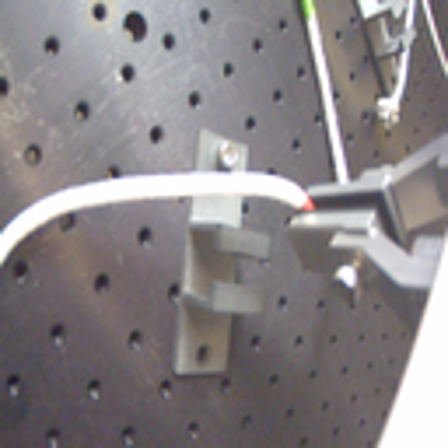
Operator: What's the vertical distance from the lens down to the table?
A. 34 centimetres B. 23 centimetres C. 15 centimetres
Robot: C
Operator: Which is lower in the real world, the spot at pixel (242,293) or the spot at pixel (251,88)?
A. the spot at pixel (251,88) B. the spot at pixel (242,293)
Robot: A
